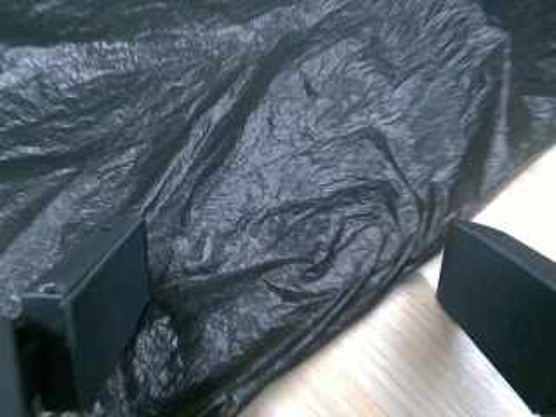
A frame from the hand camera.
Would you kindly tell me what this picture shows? It shows a close view of wrinkled black plastic-like material on a light wood-look surface, with dark gripper fingers at the sides.
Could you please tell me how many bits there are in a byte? A byte has eight bits.
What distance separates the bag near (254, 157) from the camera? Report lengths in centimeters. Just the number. 11.9
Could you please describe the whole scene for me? A crinkled, shiny black sheet that looks like thin plastic covers most of the view. It lies on a light surface with a wood-like look, which shows at the lower right. Dark gripper fingers reach in from the left and right edges.
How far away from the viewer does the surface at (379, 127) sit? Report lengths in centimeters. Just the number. 12.7
